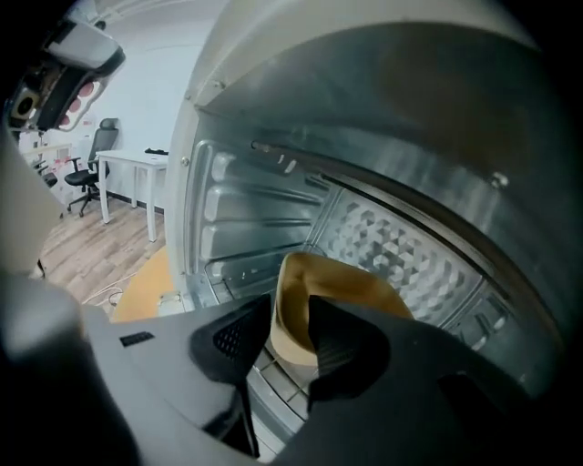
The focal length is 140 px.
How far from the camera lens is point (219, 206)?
11.9cm

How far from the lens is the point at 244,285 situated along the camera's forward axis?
21.2cm

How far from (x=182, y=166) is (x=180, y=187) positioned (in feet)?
0.06

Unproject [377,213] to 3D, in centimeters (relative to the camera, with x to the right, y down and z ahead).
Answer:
(14.9, -2.8, 21.5)

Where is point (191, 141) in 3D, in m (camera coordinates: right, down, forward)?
(-0.072, -0.064, 0.076)

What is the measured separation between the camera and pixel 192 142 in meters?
0.08

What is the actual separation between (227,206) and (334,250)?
214 millimetres

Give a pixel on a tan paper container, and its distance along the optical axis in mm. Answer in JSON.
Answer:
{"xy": [351, 286], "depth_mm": 145}

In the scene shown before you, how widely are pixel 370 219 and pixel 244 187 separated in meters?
0.21

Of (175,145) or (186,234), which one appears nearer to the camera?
(175,145)

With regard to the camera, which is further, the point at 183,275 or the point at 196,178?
the point at 183,275

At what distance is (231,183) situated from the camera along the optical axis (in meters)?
0.12

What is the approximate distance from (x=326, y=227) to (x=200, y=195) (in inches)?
9.02

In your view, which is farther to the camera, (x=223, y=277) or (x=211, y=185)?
(x=223, y=277)

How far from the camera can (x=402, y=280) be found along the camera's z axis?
183 mm

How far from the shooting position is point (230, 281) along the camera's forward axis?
187 millimetres

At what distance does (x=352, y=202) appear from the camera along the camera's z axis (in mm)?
243

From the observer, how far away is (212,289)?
0.395 feet
